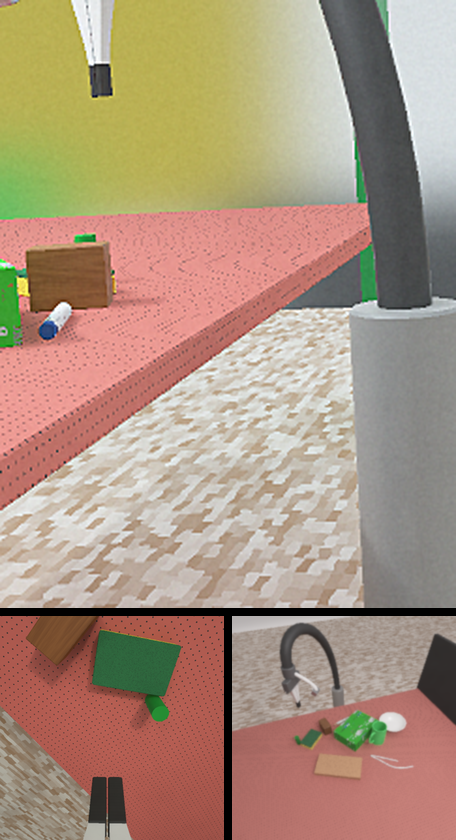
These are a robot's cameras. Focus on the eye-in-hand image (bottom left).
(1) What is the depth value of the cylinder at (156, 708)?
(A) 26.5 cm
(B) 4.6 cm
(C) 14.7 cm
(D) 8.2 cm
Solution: A
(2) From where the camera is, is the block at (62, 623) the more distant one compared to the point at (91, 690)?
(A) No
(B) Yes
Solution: A
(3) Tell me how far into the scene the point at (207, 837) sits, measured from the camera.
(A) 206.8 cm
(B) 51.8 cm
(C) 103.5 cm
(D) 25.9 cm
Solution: B
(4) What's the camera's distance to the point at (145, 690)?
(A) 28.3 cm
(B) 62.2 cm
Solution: A
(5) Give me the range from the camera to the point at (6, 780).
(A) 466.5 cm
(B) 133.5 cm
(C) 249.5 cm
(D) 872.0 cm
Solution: B
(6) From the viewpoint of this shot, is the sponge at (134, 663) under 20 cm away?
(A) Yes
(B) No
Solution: B
